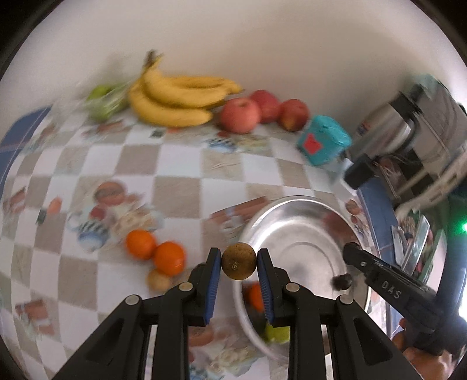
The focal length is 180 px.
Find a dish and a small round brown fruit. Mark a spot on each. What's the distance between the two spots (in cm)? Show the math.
Dish: pixel (295, 204), depth ~ 24.1 cm
Small round brown fruit: pixel (238, 261), depth ~ 11.3 cm
Gap across the image ~ 8.9 cm
Depth gap = 24.1 - 11.3 = 12.8 cm
Distance = sqrt(gap across the image**2 + depth gap**2) = sqrt(8.9**2 + 12.8**2) = 15.6 cm
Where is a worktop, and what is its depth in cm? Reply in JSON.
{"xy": [181, 163], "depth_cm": 24.9}
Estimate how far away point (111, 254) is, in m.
0.167
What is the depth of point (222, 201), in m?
0.241
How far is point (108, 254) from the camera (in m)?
0.166
